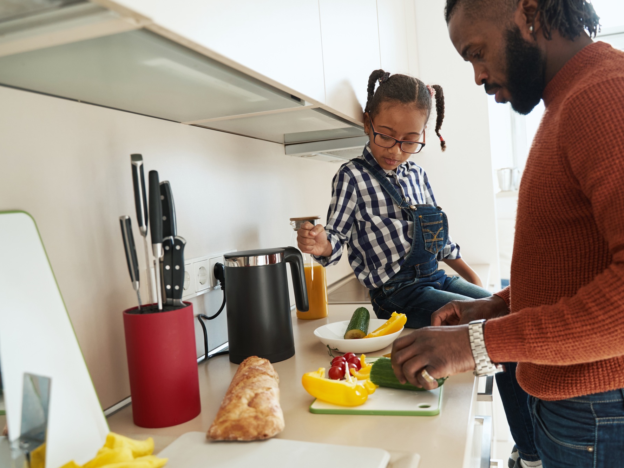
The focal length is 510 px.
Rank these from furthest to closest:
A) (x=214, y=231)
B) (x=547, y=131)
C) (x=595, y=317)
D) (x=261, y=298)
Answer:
(x=214, y=231)
(x=261, y=298)
(x=547, y=131)
(x=595, y=317)

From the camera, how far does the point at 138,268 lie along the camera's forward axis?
0.81 metres

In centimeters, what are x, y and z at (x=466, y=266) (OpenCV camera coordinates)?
(52, 11, 169)

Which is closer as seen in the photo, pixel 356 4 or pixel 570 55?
pixel 570 55

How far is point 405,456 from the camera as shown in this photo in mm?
631

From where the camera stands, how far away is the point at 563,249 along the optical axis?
0.69 metres

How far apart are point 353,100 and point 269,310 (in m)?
0.57

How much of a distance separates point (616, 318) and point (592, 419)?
22cm

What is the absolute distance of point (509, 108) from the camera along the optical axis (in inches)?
134

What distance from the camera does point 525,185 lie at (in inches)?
28.9

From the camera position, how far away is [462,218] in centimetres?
230

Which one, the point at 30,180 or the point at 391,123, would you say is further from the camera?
the point at 391,123

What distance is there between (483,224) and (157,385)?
1843mm

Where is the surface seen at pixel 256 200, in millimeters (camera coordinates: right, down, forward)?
(-157, -94, 1429)

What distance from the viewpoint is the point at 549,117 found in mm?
723

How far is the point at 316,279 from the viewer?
143 centimetres

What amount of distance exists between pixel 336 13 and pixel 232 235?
583mm

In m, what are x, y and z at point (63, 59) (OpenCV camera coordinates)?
(-0.30, -0.21, 0.61)

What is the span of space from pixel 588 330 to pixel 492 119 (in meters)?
2.08

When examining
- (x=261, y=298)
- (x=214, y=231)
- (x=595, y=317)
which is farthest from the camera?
(x=214, y=231)

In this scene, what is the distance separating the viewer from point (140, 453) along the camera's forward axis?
65cm

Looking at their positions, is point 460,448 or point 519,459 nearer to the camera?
point 460,448

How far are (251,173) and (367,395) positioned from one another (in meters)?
0.78
